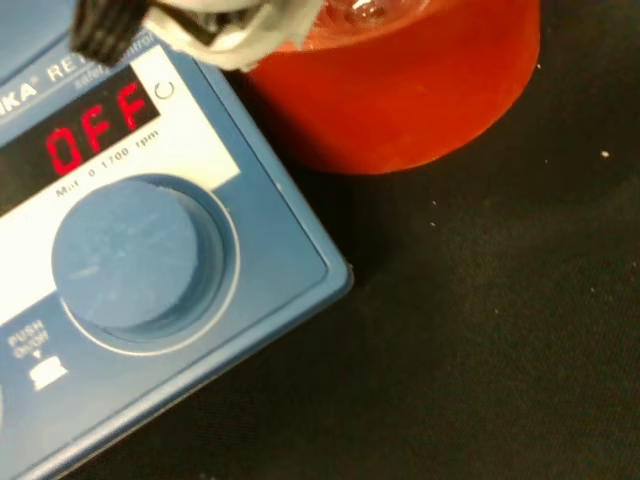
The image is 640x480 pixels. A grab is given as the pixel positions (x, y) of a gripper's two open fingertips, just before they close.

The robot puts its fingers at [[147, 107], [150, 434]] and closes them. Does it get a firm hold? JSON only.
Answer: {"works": true}

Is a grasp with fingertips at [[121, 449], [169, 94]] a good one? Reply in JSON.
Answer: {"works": true}

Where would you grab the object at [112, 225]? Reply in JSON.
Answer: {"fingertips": [[92, 381], [196, 143]]}

